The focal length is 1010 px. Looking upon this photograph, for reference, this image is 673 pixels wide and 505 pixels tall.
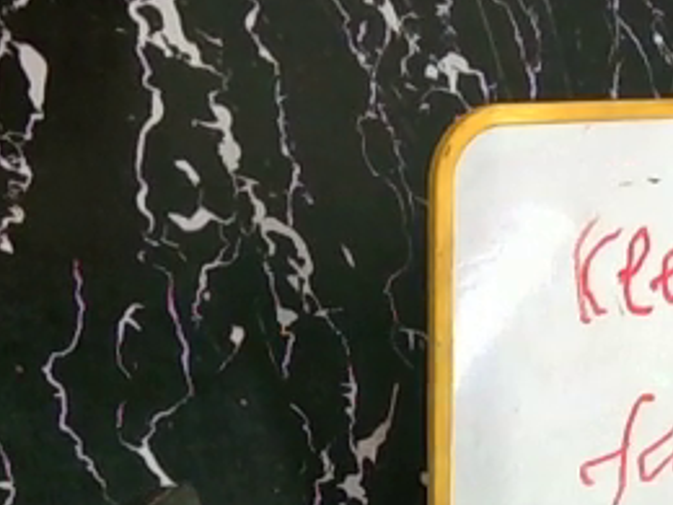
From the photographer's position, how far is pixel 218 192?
407 mm

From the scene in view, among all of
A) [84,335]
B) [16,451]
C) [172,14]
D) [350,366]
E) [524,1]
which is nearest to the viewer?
[16,451]

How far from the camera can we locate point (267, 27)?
449 millimetres

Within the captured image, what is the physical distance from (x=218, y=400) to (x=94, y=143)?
107 mm

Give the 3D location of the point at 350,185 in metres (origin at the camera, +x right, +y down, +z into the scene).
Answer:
(0.007, -0.027, 0.430)

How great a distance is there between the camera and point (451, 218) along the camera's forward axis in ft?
0.921

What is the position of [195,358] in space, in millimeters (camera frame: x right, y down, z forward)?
(-50, 39, 375)

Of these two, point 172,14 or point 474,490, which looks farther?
point 172,14

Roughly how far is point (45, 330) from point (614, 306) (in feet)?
0.631

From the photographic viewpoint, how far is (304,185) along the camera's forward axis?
42.2cm

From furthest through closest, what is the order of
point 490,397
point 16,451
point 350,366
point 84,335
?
point 350,366 → point 84,335 → point 16,451 → point 490,397

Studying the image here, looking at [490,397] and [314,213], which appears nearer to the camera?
[490,397]

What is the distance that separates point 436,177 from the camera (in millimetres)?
278

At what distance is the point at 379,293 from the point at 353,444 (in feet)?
0.212

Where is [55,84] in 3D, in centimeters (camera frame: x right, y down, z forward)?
(-10.2, -6.1, 40.3)

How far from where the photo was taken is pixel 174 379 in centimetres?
36.9

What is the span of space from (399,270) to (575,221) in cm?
13.2

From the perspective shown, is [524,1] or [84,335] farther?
[524,1]

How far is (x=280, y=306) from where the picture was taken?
39.5cm

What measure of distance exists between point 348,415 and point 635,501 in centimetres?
11.4

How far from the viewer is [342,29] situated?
0.463 m

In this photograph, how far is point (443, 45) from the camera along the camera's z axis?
1.576 feet

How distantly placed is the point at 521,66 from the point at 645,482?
232mm
